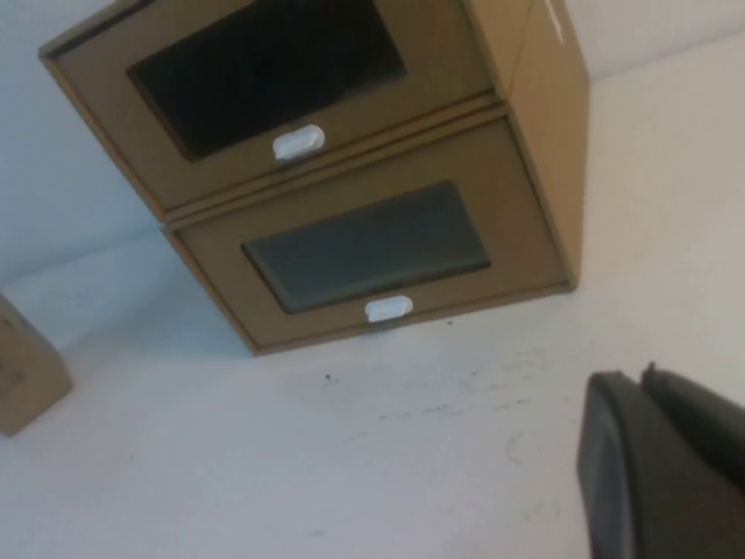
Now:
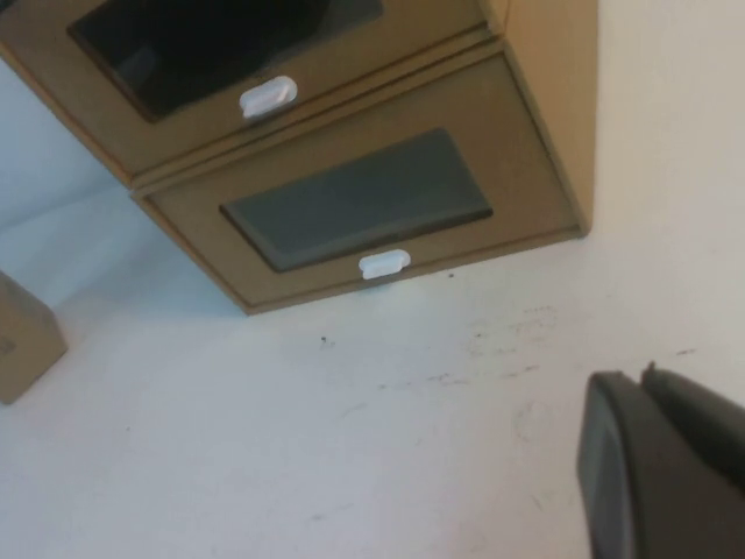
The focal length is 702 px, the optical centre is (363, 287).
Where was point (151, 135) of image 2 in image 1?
[188, 174]
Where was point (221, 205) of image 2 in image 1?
[243, 243]
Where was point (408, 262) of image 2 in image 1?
[410, 308]
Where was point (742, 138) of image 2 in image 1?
[719, 212]
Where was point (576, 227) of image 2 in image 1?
[566, 282]
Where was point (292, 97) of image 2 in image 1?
[320, 144]
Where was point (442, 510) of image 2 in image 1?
[431, 524]
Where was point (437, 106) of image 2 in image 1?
[448, 160]
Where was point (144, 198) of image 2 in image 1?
[174, 232]
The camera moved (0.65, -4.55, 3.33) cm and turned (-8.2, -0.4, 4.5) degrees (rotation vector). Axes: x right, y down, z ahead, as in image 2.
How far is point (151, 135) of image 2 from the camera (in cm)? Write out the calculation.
In image 1: (188, 174)
Lens distortion: small
Without the rotation = (188, 174) rotated by (8.2, 0.4, -4.5) degrees = (175, 83)
Shift in y = 83 - 135 = -52 px
Pixels from centre = 83 - 287 = -204 px
Depth = (focal length × move down - pixels from centre × move ahead) / shift = (702 × (-4.55) - (-204) × 3.33) / (-52) = (-3194.1 - (-679.32)) / (-52) = -2514.78 / (-52) = 48.4 cm
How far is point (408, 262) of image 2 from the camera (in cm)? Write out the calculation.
In image 1: (410, 308)
Lens distortion: small
Without the rotation = (410, 308) rotated by (8.2, 0.4, -4.5) degrees = (413, 203)
Shift in y = 203 - 262 = -59 px
Pixels from centre = 203 - 287 = -84 px
Depth = (focal length × move down - pixels from centre × move ahead) / shift = (702 × (-4.55) - (-84) × 3.33) / (-59) = (-3194.1 - (-279.72)) / (-59) = -2914.38 / (-59) = 49.4 cm
